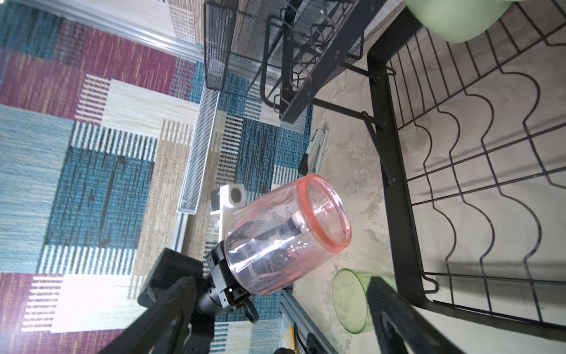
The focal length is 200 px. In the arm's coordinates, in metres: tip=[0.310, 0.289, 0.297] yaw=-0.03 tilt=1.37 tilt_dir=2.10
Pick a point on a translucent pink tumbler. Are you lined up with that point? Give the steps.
Translucent pink tumbler: at (289, 230)
Spot straight below the gripper: (564, 296)
Error right in the image: about -0.039 m
Error up in the image: about 0.039 m
Image right, in the arm's axes = (cos(yaw), sin(yaw)) = (cos(-0.03), sin(-0.03)) = (1.000, -0.030)
Image up, in the arm's axes = (-sin(yaw), cos(yaw)) = (0.030, 1.000)
Move = error right * image right + error up * image up = -0.039 * (1.000, -0.030) + 0.039 * (0.030, 1.000) = (-0.038, 0.040) m
Goal = tip + move = (0.310, 0.289) + (-0.038, 0.040) = (0.272, 0.329) m
Distance to move = sqrt((-0.038)^2 + 0.040^2) = 0.055 m
Lined up (within 0.02 m)? 0.055 >= 0.02, so no
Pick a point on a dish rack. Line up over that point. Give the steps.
Dish rack: at (466, 130)
Spot straight below the gripper: (564, 296)
Error right in the image: about 0.000 m
Error up in the image: about 0.181 m
Image right, in the arm's axes = (cos(yaw), sin(yaw)) = (cos(-0.03), sin(-0.03)) = (1.000, -0.030)
Image up, in the arm's axes = (-sin(yaw), cos(yaw)) = (0.030, 1.000)
Move = error right * image right + error up * image up = 0.000 * (1.000, -0.030) + 0.181 * (0.030, 1.000) = (0.005, 0.181) m
Goal = tip + move = (0.310, 0.289) + (0.005, 0.181) = (0.315, 0.470) m
Distance to move = sqrt(0.005^2 + 0.181^2) = 0.181 m
Lined up already (within 0.02 m)? 0.181 >= 0.02, so no
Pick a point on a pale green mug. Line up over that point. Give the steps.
Pale green mug: at (457, 19)
Spot straight below the gripper: (564, 296)
Error right in the image: about 0.064 m (measured in the arm's xy plane; from this camera angle, the point appears left of the landing spot)
Error up in the image: about 0.281 m
Image right, in the arm's axes = (cos(yaw), sin(yaw)) = (cos(-0.03), sin(-0.03)) = (1.000, -0.030)
Image up, in the arm's axes = (-sin(yaw), cos(yaw)) = (0.030, 1.000)
Move = error right * image right + error up * image up = 0.064 * (1.000, -0.030) + 0.281 * (0.030, 1.000) = (0.072, 0.279) m
Goal = tip + move = (0.310, 0.289) + (0.072, 0.279) = (0.382, 0.568) m
Distance to move = sqrt(0.072^2 + 0.279^2) = 0.288 m
Lined up already (within 0.02 m)? 0.288 >= 0.02, so no
